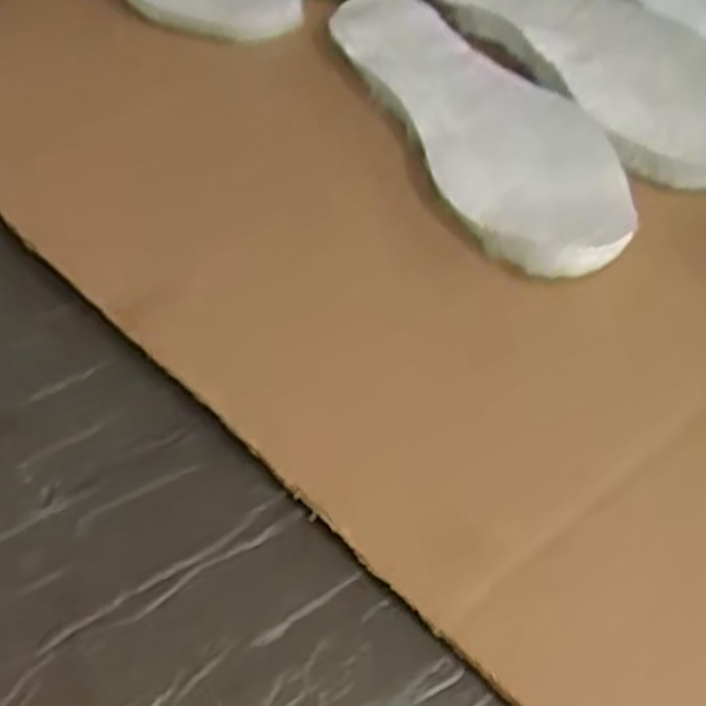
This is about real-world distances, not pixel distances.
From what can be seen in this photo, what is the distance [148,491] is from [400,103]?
28.6 centimetres

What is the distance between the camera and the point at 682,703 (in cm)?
35.6

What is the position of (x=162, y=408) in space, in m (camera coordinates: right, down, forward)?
(-0.089, 0.026, 0.469)

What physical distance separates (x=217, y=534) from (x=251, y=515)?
17 millimetres

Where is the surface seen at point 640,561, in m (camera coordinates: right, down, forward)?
(0.115, 0.083, 0.394)

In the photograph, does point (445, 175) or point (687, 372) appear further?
point (445, 175)

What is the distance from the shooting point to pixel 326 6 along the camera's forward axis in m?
0.664

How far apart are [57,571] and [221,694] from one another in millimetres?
88

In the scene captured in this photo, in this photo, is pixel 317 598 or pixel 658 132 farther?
pixel 658 132

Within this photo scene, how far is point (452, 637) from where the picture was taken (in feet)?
1.250

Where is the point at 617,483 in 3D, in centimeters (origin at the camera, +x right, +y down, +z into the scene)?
(11.1, 5.4, 41.3)

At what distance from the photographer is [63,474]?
1.431 ft

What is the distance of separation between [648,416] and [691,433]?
0.064 ft

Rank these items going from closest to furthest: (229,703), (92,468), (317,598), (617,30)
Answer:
(229,703), (317,598), (92,468), (617,30)

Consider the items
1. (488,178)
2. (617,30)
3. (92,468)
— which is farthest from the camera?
(617,30)

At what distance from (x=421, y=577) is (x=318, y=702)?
0.065m

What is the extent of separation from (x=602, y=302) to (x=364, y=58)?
23.3 cm

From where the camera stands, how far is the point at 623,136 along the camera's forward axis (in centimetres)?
54.4

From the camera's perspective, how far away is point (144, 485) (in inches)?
17.25

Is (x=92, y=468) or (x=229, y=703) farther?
(x=92, y=468)

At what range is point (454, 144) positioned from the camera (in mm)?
562

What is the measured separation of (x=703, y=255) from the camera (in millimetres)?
501

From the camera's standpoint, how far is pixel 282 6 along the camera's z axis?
2.191 ft
